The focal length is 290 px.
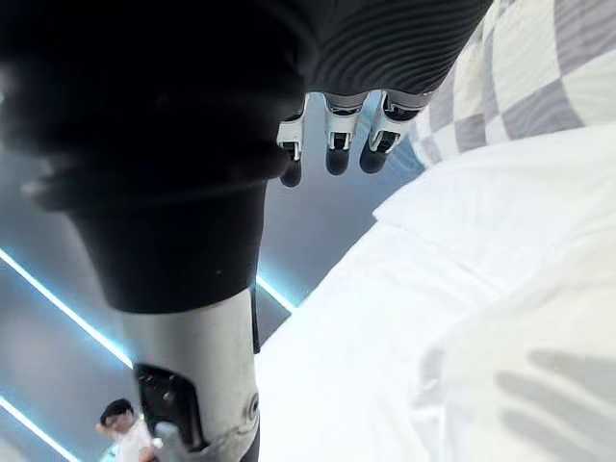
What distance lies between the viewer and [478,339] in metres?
0.236

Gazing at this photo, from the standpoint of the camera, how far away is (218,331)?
0.069 meters

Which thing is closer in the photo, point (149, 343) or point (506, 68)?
point (149, 343)

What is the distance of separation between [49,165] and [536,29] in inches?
21.66

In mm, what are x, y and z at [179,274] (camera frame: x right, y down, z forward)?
(-26, 7, 62)

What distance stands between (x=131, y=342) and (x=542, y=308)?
0.846ft

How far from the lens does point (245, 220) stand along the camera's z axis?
0.065 metres

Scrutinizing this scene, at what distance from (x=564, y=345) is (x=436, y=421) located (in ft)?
0.358

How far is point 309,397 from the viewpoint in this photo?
2.081 ft

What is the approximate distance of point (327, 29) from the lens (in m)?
0.057

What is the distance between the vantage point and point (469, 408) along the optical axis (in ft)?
0.682

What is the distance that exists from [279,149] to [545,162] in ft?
1.609

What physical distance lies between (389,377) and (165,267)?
0.452m

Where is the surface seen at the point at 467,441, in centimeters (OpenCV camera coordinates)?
(11.4, 13.5, 19.7)

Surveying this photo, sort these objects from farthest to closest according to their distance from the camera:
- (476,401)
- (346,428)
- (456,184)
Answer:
(456,184) > (346,428) > (476,401)

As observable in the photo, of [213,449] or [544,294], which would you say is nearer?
[213,449]

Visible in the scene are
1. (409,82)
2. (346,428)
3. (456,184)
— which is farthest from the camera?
(456,184)

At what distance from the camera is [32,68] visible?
0.041 meters

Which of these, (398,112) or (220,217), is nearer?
(220,217)

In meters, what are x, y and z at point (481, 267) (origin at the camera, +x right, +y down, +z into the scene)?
(0.252, 0.034, 0.404)

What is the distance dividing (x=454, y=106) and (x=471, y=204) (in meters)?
0.234

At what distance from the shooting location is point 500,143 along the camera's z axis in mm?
491

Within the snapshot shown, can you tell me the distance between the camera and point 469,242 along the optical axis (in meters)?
0.470
